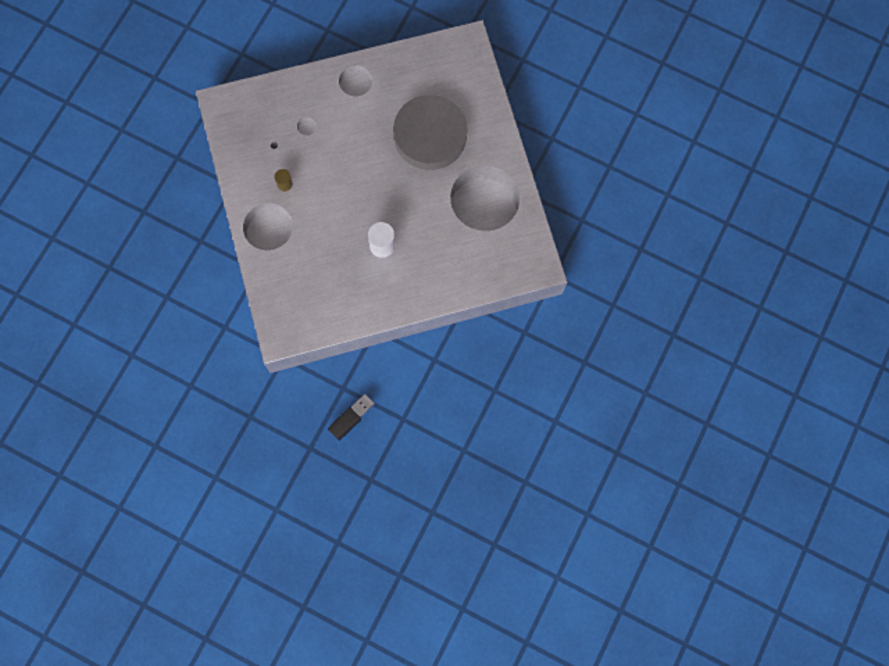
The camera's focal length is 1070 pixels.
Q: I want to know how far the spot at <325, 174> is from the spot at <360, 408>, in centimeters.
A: 15
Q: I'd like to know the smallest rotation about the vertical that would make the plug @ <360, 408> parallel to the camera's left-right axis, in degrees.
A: 45
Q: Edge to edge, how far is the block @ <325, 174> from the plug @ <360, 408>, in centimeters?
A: 3
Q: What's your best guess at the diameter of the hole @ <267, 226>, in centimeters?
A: 3
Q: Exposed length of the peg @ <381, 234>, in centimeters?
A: 2
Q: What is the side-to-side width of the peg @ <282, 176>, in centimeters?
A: 1
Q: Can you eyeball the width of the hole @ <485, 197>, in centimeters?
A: 4
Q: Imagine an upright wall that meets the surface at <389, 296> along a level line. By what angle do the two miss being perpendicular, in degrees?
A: 0
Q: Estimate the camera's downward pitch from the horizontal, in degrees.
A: 77
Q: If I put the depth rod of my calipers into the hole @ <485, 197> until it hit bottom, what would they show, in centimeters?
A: 2
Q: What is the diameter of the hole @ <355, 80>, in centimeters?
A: 2
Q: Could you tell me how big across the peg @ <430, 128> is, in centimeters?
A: 5
